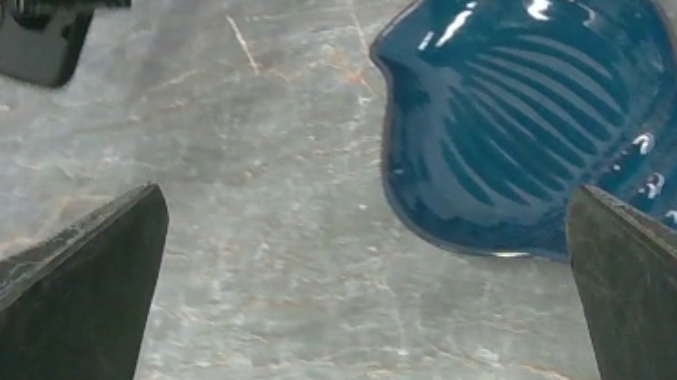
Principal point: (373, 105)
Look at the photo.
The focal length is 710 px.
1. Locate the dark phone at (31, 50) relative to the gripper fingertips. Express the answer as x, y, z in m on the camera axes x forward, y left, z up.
[0.288, 0.209, 0.055]
